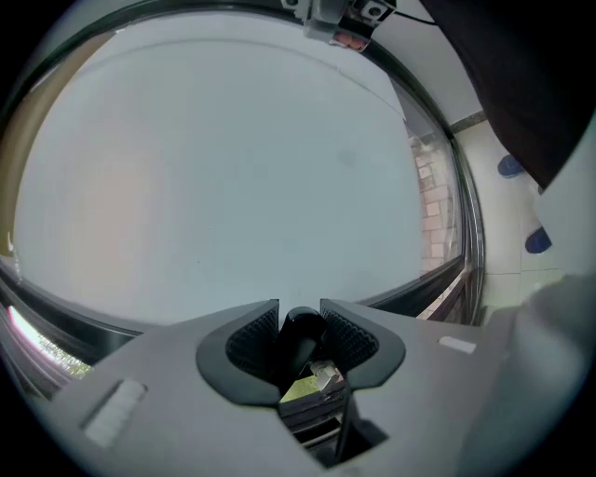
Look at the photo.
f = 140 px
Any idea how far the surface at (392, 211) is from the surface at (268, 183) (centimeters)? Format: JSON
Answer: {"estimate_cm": 54.5}
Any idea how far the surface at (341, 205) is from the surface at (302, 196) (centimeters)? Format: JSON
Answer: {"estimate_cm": 14.8}
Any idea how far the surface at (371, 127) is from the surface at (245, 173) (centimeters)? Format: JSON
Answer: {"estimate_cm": 64.1}
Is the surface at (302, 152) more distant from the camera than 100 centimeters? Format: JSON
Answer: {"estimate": false}
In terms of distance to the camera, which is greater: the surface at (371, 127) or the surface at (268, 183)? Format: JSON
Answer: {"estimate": "surface at (371, 127)"}
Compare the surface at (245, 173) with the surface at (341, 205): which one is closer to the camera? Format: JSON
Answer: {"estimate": "surface at (245, 173)"}
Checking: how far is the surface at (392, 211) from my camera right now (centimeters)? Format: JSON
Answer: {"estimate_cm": 57.1}
